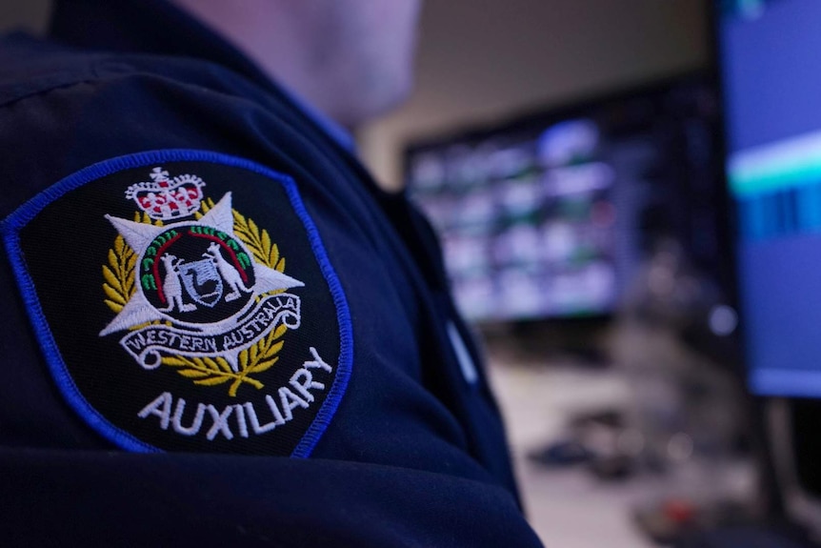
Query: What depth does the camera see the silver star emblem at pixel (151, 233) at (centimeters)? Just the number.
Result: 21.3
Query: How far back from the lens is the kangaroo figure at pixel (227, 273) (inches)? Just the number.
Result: 8.4
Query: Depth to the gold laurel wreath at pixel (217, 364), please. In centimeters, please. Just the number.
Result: 20.5
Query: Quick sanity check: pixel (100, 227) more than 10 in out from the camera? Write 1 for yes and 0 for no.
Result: 0
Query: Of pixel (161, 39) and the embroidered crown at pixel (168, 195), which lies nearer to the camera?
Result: embroidered crown at pixel (168, 195)
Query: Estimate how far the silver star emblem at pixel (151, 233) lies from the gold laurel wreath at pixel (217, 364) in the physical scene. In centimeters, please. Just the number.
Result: 3.9
